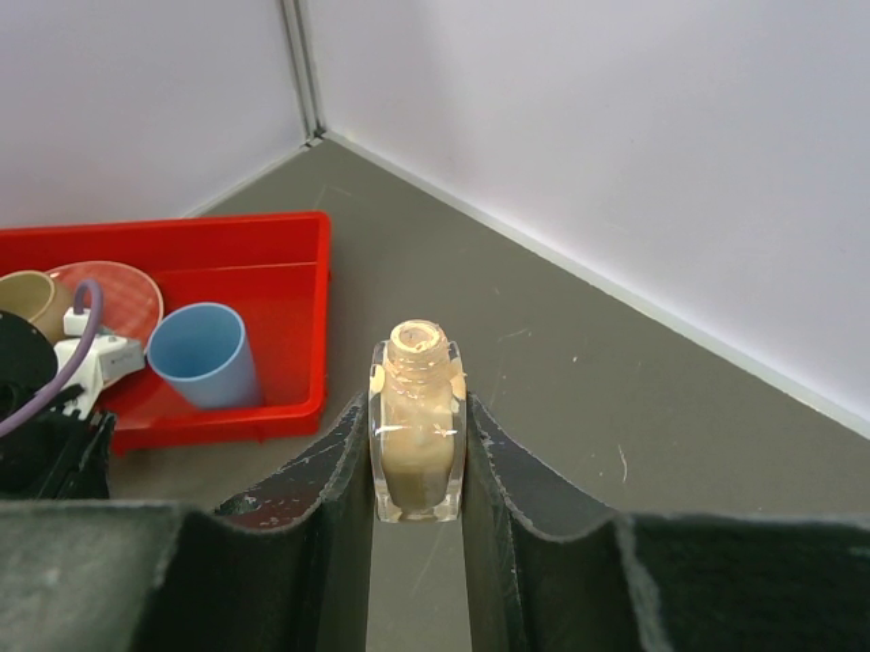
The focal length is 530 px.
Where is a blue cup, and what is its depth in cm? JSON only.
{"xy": [197, 347], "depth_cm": 53.3}
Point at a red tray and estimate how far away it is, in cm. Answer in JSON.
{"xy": [261, 265], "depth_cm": 72.1}
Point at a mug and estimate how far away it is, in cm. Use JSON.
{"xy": [31, 295], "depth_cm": 58.1}
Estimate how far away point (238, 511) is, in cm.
7.1
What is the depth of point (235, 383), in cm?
50.7
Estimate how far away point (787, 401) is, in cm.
60.7
